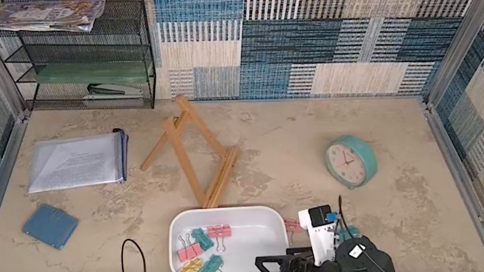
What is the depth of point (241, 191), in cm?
104.4
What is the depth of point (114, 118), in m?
1.19
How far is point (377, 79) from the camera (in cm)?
121.7
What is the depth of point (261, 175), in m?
1.07
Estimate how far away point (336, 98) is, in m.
1.26
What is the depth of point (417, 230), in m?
0.98
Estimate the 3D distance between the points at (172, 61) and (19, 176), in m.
0.49
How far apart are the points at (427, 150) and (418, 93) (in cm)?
21.9
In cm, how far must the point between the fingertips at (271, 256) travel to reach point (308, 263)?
11.2
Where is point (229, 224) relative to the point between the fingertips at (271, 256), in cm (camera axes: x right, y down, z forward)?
-6.8, -2.1, 20.3
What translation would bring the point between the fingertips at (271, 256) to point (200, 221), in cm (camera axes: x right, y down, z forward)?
-13.2, -3.0, 18.6
